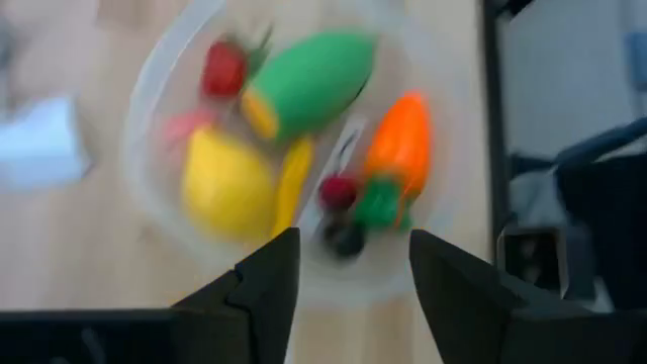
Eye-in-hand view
The point at (x=449, y=225) is how far from the camera?

I'd estimate 23.3 centimetres.

Tell me how far into the scene the point at (x=187, y=299) sits, measured from the camera.

Approximately 6.2 centimetres.

In the actual world, the point at (x=449, y=225) is how far from the point at (x=476, y=267)?

Best guess: 16.6 centimetres.

When you look at this photo, can you tell me which of the two, the point at (x=317, y=215) or the point at (x=201, y=143), is positioned farther away from the camera that took it?

The point at (x=317, y=215) is farther.

At what distance from the camera does the point at (x=422, y=124) appear?

Roughly 19.8 centimetres.

